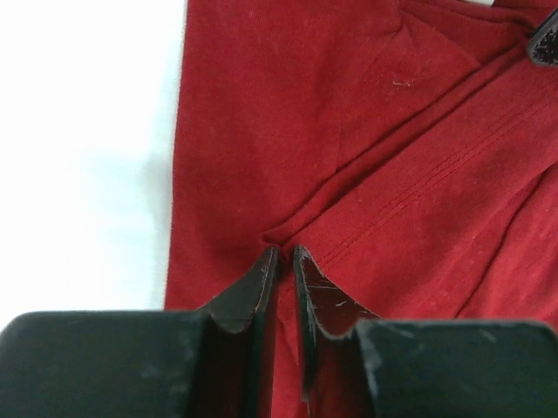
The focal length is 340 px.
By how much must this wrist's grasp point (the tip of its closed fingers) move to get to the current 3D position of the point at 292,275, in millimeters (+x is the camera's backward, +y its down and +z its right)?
(-10, 12, 3)

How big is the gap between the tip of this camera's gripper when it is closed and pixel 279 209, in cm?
2.0

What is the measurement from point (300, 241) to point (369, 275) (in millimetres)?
42

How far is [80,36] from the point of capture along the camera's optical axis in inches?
5.29

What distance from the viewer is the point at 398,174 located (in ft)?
0.52

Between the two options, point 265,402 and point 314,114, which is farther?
point 314,114

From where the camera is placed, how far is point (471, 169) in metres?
0.16

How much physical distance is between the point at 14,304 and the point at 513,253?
256mm

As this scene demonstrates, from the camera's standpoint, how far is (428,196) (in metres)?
0.16

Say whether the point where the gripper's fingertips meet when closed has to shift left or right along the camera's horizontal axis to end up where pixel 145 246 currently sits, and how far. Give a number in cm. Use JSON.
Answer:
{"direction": "left", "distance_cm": 6.6}

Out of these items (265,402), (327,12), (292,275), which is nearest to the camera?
(265,402)

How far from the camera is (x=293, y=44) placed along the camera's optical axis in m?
0.14

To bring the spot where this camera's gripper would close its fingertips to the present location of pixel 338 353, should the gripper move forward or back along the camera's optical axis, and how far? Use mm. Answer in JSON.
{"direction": "back", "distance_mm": 117}

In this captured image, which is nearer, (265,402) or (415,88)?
(265,402)

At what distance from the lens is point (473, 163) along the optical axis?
161 mm

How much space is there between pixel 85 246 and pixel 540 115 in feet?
0.73

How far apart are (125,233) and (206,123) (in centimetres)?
6.5

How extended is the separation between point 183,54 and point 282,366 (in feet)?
0.51

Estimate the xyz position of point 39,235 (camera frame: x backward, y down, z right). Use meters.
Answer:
(-0.152, 0.012, -0.110)

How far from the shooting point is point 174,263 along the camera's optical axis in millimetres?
158

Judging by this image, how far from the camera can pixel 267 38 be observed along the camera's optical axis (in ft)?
0.45

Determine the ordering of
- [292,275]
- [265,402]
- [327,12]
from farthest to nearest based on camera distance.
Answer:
[292,275], [327,12], [265,402]

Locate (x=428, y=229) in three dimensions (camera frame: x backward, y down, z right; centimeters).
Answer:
(-16.6, 1.0, 7.1)

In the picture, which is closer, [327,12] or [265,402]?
[265,402]

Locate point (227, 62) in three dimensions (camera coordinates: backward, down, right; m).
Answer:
(-0.138, -0.060, -0.023)

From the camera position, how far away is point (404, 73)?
0.481 feet

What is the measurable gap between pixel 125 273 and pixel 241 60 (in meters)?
0.11
